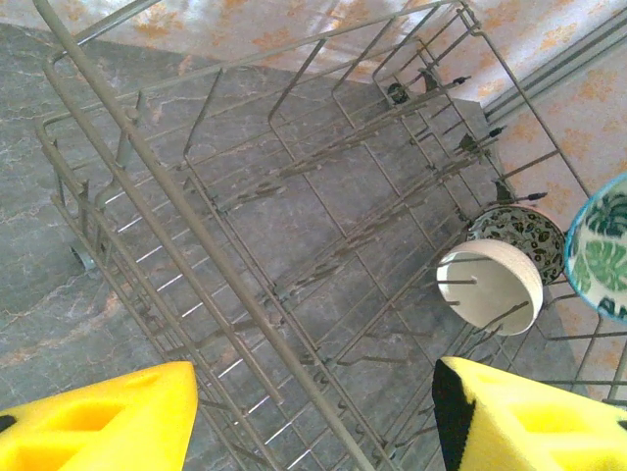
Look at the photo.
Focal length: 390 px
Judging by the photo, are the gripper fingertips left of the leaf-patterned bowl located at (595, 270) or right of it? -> left
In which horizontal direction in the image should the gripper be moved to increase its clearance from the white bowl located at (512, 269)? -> left
